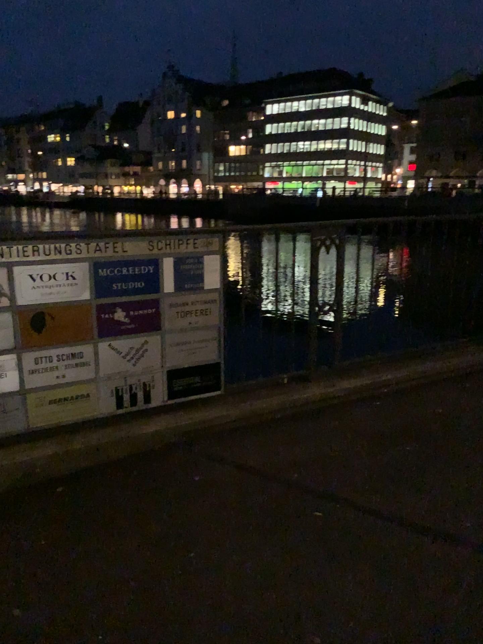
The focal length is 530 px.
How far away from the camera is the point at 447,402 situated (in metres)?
3.33

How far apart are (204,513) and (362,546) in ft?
2.15

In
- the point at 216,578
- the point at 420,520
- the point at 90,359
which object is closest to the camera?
the point at 216,578

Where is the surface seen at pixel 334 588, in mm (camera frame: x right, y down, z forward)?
(320, 930, 1811)

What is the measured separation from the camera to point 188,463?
2650 mm

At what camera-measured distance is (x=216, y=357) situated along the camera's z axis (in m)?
2.99

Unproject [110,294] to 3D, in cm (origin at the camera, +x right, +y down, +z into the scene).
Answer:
(-64, -10, 264)

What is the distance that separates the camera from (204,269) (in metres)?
2.85

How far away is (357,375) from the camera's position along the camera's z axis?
357cm

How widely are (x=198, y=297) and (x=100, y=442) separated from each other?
905 mm

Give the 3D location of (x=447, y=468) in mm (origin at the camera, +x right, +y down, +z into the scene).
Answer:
(993, 733, 2553)

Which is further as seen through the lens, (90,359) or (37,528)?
(90,359)

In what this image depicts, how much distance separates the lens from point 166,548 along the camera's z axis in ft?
6.68

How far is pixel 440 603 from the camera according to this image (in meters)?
1.73

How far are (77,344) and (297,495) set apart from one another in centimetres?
126

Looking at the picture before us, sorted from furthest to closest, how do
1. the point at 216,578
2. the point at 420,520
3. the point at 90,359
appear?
the point at 90,359, the point at 420,520, the point at 216,578

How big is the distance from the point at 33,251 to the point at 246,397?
4.83 feet

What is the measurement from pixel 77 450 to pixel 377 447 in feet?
4.99

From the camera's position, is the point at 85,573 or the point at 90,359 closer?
the point at 85,573

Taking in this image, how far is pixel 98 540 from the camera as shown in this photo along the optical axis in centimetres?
210

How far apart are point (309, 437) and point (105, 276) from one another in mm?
1371

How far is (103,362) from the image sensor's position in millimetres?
2693
